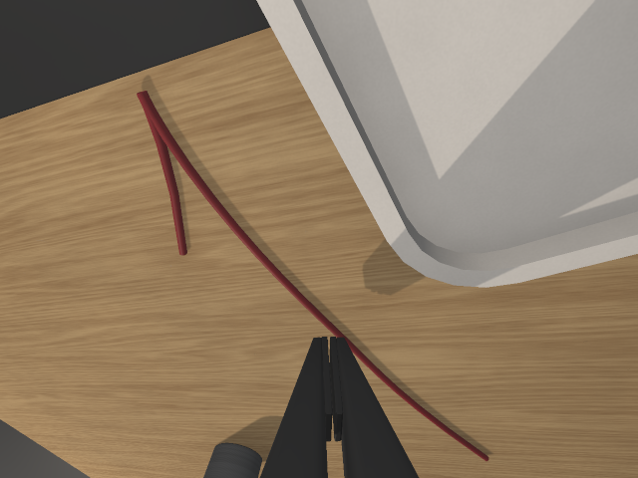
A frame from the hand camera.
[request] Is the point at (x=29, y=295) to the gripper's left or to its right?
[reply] left
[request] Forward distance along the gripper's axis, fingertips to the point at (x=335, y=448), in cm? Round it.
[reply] 4
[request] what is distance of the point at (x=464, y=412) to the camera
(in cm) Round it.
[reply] 18
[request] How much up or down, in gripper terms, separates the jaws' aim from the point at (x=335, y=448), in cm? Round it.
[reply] down: 13
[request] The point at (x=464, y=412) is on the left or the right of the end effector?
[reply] right
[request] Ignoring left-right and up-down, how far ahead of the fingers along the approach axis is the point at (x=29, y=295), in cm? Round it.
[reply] 5
